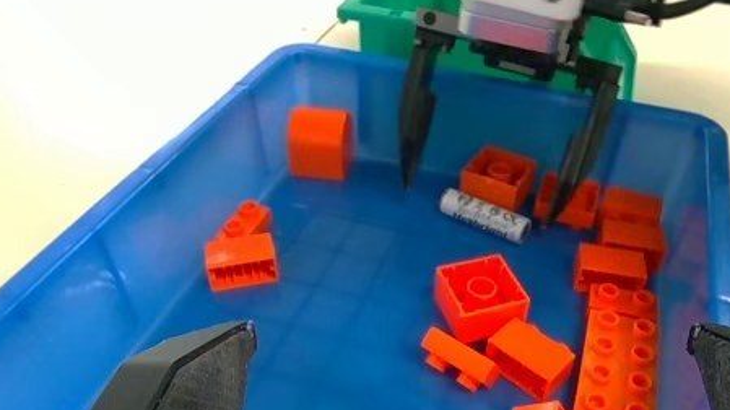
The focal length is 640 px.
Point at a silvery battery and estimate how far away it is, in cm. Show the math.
Location: (457, 204)
Endpoints: (441, 198), (527, 232)
Size in pixels = sqrt((527 - 441)^2 + (232 - 198)^2) = 92 px
True size: about 4.9 cm
Depth = focal length * true size / size in pixels = 640 * 4.9 / 92 = 34.1 cm
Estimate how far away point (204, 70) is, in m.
0.489
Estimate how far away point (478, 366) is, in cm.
25.1
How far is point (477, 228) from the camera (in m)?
0.333
